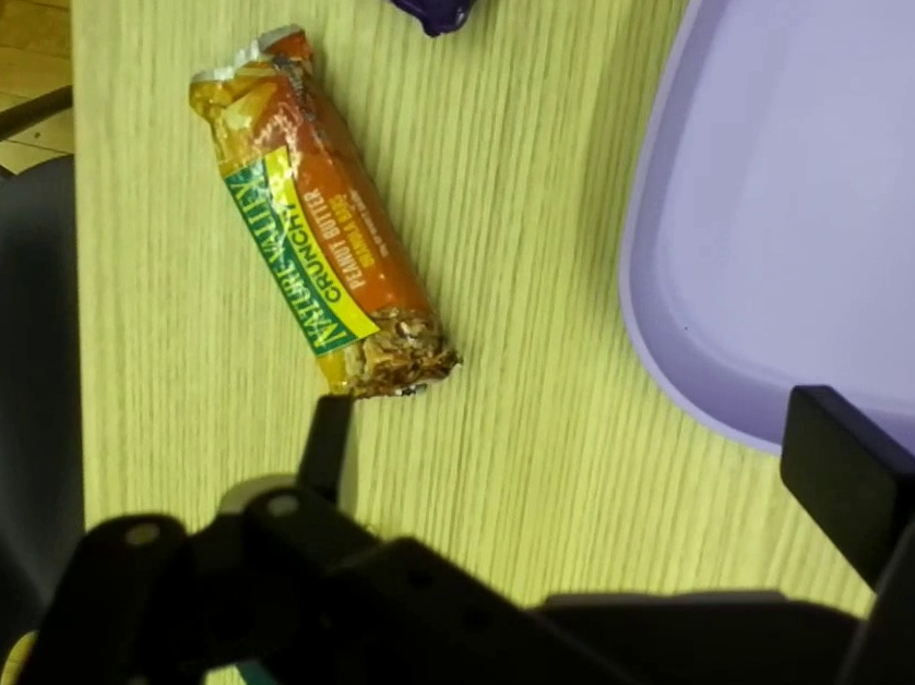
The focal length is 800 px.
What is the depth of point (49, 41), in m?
1.009
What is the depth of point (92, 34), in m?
0.271
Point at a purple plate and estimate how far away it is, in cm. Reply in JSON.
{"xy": [830, 166], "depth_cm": 25.3}
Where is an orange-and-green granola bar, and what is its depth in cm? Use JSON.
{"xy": [337, 233], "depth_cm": 25.4}
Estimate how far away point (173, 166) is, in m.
0.280
